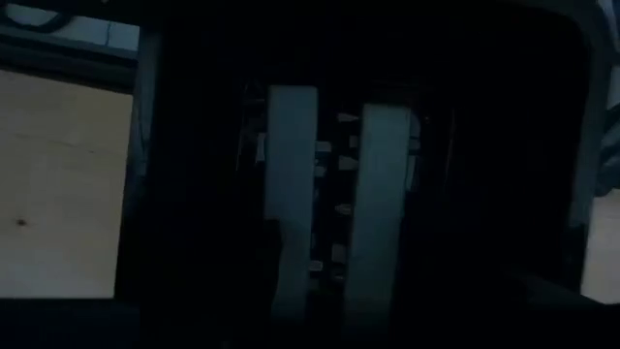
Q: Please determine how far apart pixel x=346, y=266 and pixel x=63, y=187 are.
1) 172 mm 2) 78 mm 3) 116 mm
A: 1
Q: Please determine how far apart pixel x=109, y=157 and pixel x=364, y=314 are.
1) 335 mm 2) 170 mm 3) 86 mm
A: 2
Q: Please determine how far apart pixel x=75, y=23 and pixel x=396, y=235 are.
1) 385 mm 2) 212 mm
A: 2
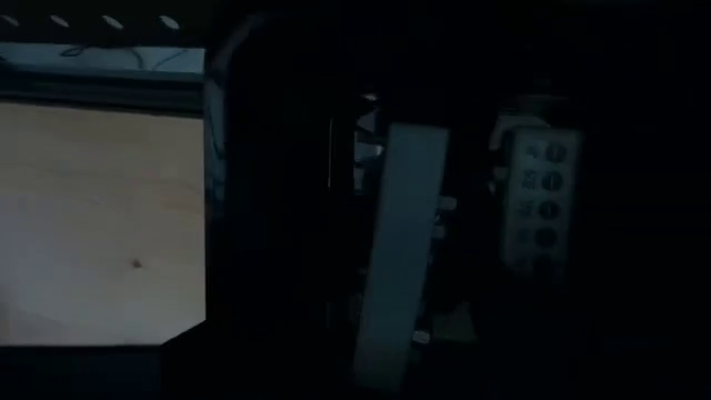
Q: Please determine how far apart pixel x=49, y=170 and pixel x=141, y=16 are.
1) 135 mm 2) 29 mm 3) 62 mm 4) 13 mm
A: 1
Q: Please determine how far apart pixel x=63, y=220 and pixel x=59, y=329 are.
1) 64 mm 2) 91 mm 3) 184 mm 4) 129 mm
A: 1
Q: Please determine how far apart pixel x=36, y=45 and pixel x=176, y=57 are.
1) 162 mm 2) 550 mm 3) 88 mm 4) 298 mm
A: 3
